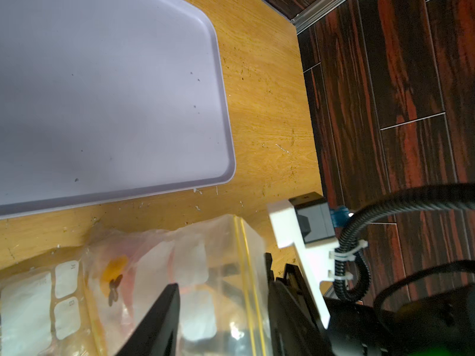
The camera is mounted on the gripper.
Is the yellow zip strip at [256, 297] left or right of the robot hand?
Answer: right
